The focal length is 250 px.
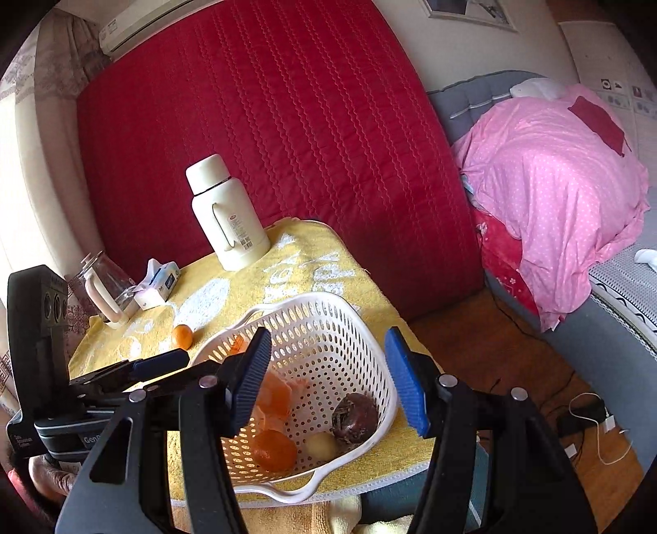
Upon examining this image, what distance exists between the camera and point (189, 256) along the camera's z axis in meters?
1.039

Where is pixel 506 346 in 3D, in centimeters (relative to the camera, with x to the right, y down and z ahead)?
(76.2, 32.5, 83.0)

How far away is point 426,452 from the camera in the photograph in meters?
0.147

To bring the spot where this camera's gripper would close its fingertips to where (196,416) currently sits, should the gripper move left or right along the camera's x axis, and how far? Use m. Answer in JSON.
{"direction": "left", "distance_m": 0.040}

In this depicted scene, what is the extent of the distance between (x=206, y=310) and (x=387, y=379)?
1.241 ft

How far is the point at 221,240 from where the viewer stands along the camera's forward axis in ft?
1.622

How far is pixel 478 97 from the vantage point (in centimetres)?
106.5

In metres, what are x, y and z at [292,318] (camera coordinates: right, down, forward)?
(-0.034, 0.050, 0.250)

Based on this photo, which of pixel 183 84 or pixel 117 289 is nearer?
pixel 117 289

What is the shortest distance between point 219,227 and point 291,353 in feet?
1.004

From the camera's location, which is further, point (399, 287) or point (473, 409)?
point (399, 287)

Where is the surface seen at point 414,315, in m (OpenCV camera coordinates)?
(0.430, 0.223, 1.154)

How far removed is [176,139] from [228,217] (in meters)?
0.787

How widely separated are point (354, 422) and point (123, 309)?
64.7cm

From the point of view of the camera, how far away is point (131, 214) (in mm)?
946

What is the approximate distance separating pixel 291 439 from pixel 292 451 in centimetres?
3.5

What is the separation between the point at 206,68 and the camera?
0.795 m

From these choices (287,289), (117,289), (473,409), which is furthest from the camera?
(117,289)

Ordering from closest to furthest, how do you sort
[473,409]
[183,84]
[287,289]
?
[473,409] → [287,289] → [183,84]

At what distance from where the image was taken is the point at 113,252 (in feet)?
3.225

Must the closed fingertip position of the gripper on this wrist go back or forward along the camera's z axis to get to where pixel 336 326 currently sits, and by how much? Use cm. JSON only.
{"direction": "forward", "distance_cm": 11.1}

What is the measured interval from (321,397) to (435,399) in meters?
0.174

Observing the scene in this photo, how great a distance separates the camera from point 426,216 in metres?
1.034

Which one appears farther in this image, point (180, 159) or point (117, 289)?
point (180, 159)

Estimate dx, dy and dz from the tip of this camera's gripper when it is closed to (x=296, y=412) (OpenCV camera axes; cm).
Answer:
(-2.9, 10.1, 8.5)

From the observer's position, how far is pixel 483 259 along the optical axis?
1.076m

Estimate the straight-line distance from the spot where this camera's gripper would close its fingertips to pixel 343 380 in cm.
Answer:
12.5
